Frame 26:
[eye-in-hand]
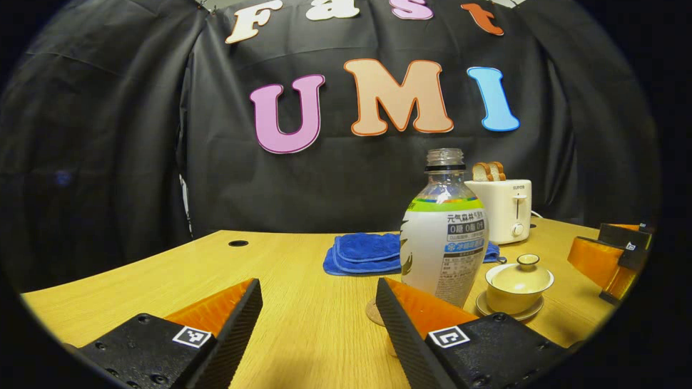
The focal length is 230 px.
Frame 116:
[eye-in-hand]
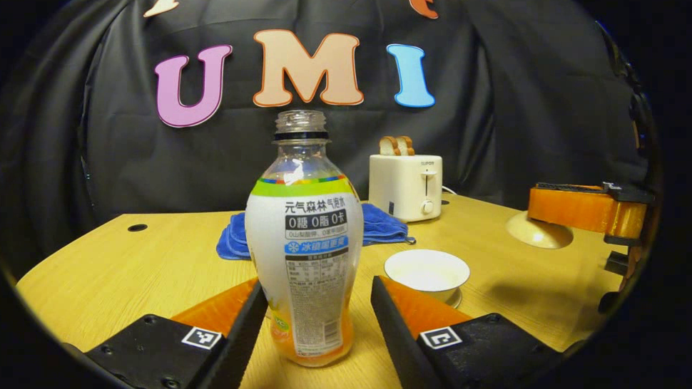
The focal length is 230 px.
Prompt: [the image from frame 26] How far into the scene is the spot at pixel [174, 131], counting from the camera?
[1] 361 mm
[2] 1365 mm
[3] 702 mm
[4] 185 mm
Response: 3

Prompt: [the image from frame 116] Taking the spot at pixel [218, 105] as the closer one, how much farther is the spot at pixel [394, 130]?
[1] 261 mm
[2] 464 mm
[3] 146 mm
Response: 1

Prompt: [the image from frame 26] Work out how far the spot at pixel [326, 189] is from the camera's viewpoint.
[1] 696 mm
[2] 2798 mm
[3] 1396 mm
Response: 1

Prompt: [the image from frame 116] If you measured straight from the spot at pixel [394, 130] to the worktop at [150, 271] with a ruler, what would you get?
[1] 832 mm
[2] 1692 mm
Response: 1

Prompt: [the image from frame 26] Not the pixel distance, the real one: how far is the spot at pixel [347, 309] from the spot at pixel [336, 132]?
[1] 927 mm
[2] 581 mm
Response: 2

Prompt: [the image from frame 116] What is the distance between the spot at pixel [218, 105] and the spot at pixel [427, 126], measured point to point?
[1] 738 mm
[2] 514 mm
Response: 1

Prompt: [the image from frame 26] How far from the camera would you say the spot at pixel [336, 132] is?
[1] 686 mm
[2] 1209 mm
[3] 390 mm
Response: 1

